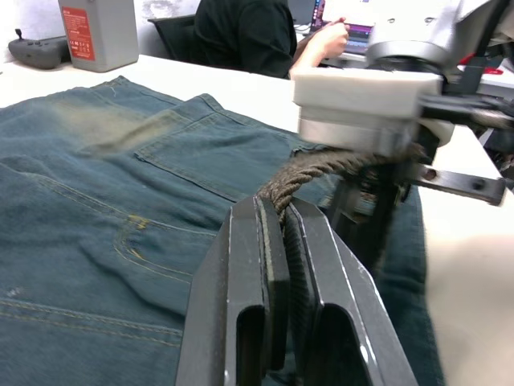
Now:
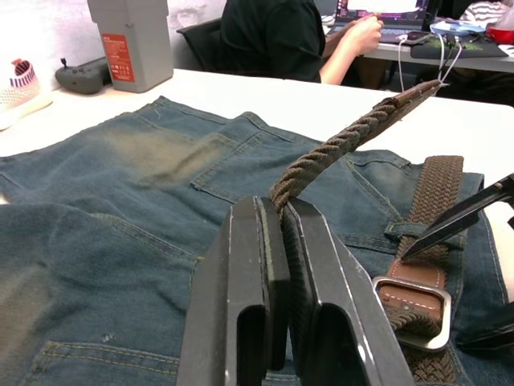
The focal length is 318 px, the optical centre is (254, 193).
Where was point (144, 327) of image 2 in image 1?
[54, 279]
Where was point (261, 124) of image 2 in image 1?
[216, 106]
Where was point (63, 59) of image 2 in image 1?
[17, 29]
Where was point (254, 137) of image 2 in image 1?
[208, 117]
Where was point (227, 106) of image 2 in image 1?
[188, 91]
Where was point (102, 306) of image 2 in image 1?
[12, 259]
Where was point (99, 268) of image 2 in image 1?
[17, 223]
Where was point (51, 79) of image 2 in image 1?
[5, 50]
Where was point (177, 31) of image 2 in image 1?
[149, 20]
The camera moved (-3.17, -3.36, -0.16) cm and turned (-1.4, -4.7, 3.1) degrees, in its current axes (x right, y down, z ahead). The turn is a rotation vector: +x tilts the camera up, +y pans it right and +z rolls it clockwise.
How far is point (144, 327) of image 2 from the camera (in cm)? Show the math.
In image 1: (54, 279)
Lens distortion: small
Without the rotation = (54, 279) rotated by (1.4, 4.7, -3.1) degrees = (94, 276)
Shift in y = 276 − 327 = -51 px
Pixels from centre = 276 − 193 = 83 px
Depth = (focal length × move down − pixels from centre × move ahead) / shift = (318 × (-3.36) − 83 × (-0.16)) / (-51) = (-1068.48 − (-13.28)) / (-51) = -1055.2 / (-51) = 20.7 cm
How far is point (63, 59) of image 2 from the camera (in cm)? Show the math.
In image 1: (17, 29)
Lens distortion: small
Without the rotation = (17, 29) rotated by (1.4, 4.7, -3.1) degrees = (45, 40)
Shift in y = 40 − 59 = -19 px
Pixels from centre = 40 − 193 = -153 px
Depth = (focal length × move down − pixels from centre × move ahead) / shift = (318 × (-3.36) − (-153) × (-0.16)) / (-19) = (-1068.48 − 24.48) / (-19) = -1092.96 / (-19) = 57.5 cm
